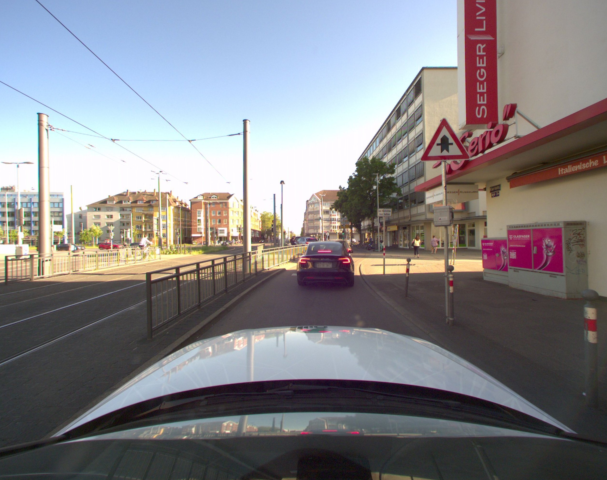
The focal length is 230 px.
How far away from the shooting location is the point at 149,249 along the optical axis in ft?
51.6

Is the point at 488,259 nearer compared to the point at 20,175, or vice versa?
the point at 488,259

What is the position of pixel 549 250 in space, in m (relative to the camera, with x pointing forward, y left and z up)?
(5.42, -5.77, -0.24)

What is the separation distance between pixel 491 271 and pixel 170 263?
15.9 meters

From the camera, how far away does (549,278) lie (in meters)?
5.45

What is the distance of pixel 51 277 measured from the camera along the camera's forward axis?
31.1 ft

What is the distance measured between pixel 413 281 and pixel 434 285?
840 mm

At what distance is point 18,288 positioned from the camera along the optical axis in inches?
289

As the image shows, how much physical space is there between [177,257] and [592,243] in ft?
72.2

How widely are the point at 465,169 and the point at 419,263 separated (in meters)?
7.90

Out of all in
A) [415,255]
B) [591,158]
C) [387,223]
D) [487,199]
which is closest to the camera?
[591,158]

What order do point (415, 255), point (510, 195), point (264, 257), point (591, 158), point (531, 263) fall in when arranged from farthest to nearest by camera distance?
point (415, 255), point (264, 257), point (510, 195), point (531, 263), point (591, 158)

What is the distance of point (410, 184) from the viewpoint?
94.7 ft

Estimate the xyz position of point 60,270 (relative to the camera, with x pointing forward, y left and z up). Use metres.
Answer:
(9.57, 9.87, -1.21)

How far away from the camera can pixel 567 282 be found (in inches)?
204

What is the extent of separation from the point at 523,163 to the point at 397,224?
2363 cm

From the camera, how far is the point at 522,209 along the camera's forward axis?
6.62 metres

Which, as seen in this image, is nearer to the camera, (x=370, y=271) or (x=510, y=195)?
(x=510, y=195)

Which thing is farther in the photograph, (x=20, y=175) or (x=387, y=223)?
(x=387, y=223)

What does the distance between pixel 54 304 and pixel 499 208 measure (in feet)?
40.6

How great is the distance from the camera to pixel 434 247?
21.7 m

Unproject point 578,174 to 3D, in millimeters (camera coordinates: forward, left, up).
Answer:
(5254, -6283, 1482)

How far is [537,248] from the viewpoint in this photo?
571 centimetres
